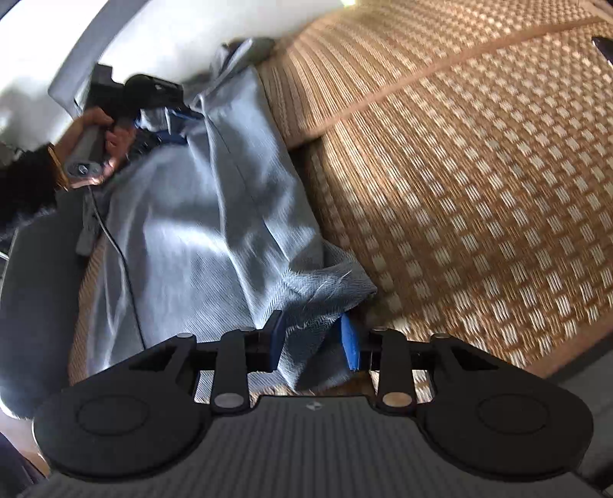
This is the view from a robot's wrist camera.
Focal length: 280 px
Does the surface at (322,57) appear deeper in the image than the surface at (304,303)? Yes.
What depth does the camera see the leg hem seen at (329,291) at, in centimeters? 14.6
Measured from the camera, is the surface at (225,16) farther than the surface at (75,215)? No.
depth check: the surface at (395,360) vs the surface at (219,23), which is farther surface at (219,23)
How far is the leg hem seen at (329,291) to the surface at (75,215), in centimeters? 73.5
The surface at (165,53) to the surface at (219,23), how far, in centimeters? 15.8
